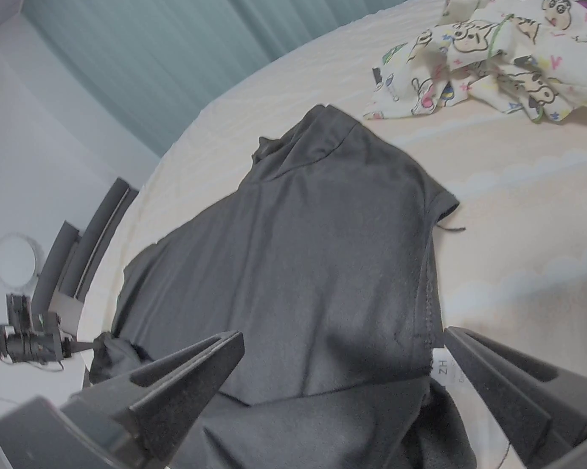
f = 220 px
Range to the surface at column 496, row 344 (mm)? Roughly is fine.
about 54mm
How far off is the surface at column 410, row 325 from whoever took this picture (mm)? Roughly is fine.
about 109mm
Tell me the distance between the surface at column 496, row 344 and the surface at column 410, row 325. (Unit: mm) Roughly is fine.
about 57mm
